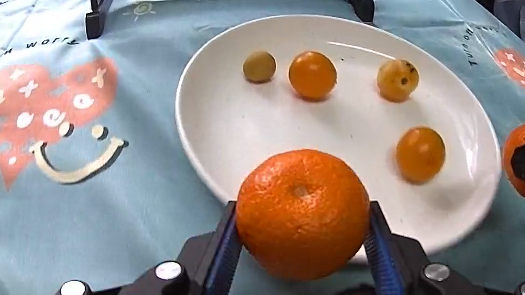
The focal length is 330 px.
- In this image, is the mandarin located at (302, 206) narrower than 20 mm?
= No
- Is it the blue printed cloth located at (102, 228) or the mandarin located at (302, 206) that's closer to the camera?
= mandarin
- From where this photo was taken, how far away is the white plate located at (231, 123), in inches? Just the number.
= 9.6
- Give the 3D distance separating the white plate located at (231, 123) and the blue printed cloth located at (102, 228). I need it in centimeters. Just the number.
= 12.0
